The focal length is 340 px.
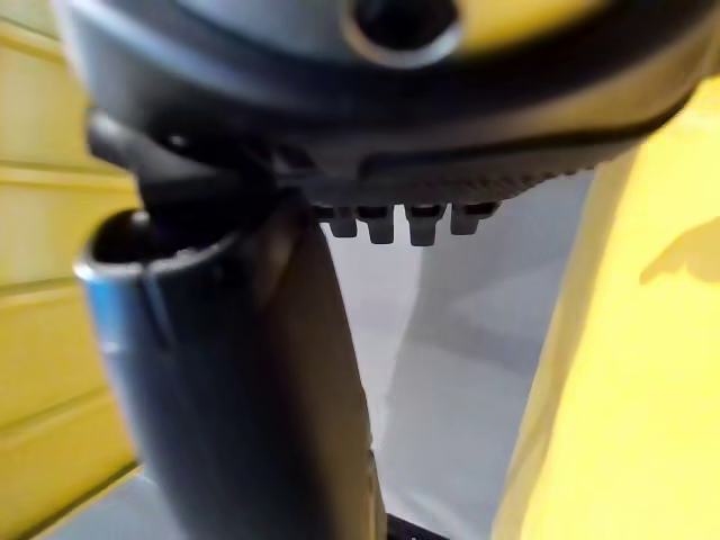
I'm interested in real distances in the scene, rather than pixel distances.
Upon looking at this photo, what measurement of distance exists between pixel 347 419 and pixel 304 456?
0.044 feet

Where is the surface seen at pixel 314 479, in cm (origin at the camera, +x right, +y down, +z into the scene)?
(-1.1, 4.1, 6.8)

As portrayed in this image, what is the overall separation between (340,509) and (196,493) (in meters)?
0.030

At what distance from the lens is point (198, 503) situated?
63mm

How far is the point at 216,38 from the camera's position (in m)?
0.048

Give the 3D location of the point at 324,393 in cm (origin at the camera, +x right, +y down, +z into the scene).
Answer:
(-0.9, 2.4, 7.0)

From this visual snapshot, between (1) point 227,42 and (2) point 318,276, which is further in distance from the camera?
(2) point 318,276

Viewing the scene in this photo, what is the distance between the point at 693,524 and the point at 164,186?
0.608ft

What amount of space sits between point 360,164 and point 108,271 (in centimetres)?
4.4

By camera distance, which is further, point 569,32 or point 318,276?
point 318,276

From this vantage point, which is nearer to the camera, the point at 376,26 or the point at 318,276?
the point at 376,26

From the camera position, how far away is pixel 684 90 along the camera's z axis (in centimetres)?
5.2

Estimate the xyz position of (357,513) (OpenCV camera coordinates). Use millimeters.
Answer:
(-2, 55, 79)

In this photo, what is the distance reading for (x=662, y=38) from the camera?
4.7 cm

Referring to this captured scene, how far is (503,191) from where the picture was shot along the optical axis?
74mm

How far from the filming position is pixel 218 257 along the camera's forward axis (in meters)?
0.053

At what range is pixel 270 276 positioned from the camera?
5.9cm

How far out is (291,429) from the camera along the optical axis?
6.4 centimetres

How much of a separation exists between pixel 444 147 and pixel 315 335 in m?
0.043

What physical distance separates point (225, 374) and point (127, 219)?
34 mm

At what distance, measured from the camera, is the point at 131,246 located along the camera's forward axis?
0.193ft
